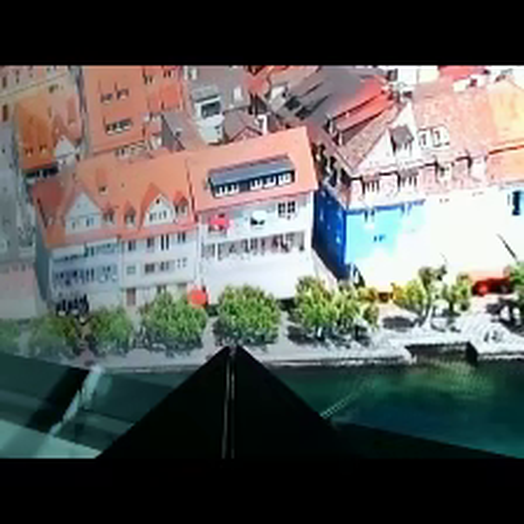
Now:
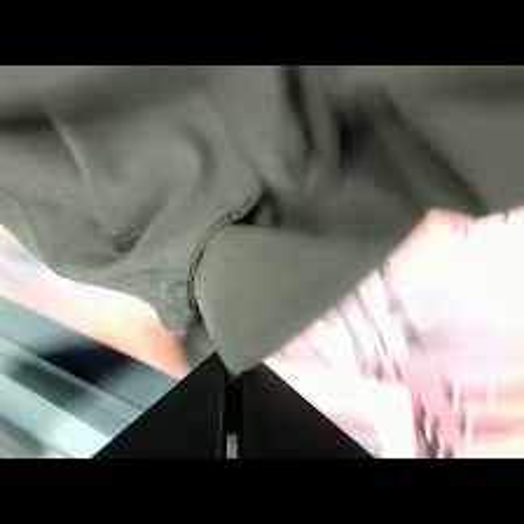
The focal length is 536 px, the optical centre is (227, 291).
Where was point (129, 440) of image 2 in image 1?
on the gripper
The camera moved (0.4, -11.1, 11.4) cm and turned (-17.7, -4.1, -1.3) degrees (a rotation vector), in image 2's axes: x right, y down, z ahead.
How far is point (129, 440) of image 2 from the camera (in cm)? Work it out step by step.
In image 1: it moves with the camera, so can't triangulate
Estimated depth ~ 14.2 cm
